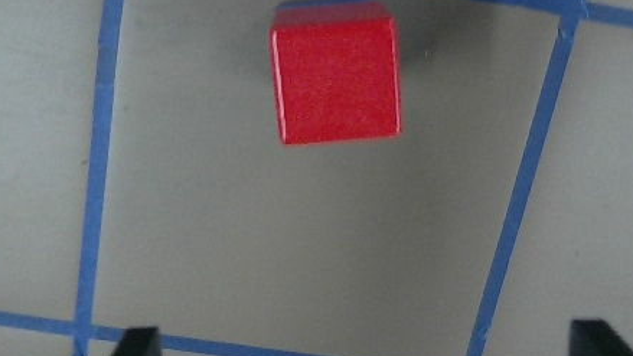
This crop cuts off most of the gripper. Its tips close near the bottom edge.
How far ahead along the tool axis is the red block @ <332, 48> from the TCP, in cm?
11.6 centimeters

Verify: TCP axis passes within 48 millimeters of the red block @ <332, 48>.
no

